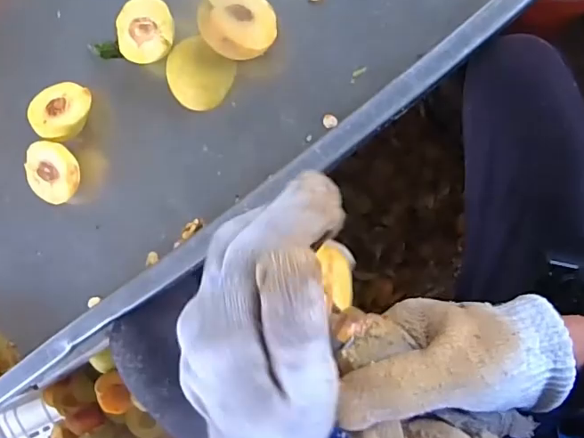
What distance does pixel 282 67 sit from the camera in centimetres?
48.1

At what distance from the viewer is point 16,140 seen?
54.9cm

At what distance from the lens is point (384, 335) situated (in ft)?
0.77

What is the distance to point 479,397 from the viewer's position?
0.22 meters

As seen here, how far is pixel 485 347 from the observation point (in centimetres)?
22.6

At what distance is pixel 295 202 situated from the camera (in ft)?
0.75

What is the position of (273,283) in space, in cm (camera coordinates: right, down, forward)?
(-0.7, 2.4, 20.7)

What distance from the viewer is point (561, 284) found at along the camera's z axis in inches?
11.39

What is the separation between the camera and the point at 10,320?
0.55 meters

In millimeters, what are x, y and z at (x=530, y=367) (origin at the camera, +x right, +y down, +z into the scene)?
(110, 69, 227)

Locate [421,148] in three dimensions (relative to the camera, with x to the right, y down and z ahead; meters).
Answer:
(0.196, -0.102, 0.804)

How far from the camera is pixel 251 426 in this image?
0.711 ft
